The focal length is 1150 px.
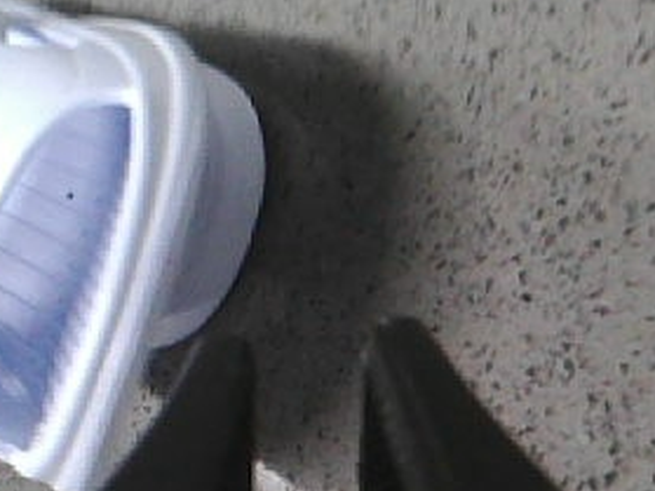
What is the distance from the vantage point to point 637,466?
0.214 meters

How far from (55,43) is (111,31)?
1.5cm

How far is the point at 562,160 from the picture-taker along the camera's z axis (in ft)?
0.795

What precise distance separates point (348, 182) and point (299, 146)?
0.025 meters

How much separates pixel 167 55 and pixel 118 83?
0.043 ft

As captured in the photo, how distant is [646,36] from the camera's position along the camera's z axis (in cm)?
23.4

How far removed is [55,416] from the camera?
0.242 meters

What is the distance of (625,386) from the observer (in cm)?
21.9

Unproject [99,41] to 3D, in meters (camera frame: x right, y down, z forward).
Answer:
(-0.051, -0.046, 0.254)

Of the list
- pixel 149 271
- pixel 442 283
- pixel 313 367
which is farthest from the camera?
pixel 313 367

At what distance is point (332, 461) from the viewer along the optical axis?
0.888ft

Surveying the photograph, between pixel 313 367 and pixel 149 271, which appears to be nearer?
pixel 149 271

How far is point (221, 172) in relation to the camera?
11.67 inches

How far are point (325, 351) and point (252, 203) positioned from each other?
0.047m

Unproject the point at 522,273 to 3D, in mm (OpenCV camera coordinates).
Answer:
(41, 6, 243)

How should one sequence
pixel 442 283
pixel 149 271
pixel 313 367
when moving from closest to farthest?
pixel 149 271 → pixel 442 283 → pixel 313 367

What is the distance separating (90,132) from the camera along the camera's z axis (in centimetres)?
24.4

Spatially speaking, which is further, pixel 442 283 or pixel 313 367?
pixel 313 367

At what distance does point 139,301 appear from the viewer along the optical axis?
0.238 metres

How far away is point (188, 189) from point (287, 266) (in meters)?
0.066

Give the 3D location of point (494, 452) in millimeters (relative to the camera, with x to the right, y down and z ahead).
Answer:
(13, 15, 90)
